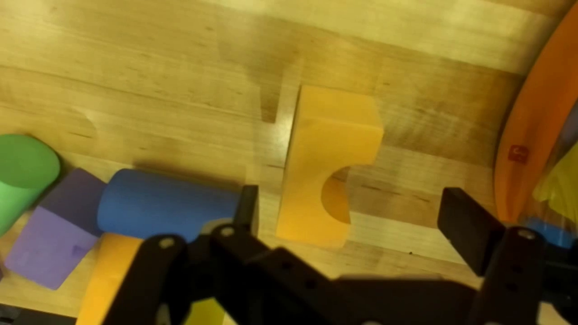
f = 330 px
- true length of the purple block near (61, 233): 3 inches
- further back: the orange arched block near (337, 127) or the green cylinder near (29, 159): the green cylinder
